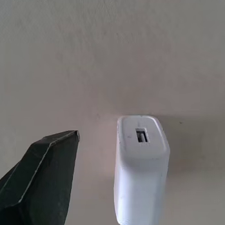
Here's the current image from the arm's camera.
Operator: Straight-line distance, the point at (189,7) to the white charger at (140,176), in centimetres?
Robot: 8 cm
Operator: What is the direct line distance between the point at (87,119) and the point at (86,73), in centimetres?
Robot: 3 cm
Operator: what is distance of the point at (178,9) to the camera
Answer in centimetres.
Robot: 12 cm
Operator: Of the two, the white charger at (140,176) and the point at (110,53), which one is farther back?
Robot: The point at (110,53)
Operator: i need the depth for the point at (128,221)
Answer in centimetres.
Robot: 12 cm
Operator: Can you tell how far the point at (86,73) is from the camera, in centimetres?
Robot: 13 cm
Operator: distance from the point at (124,39) to the point at (110,53), in centimetres?
Robot: 1 cm
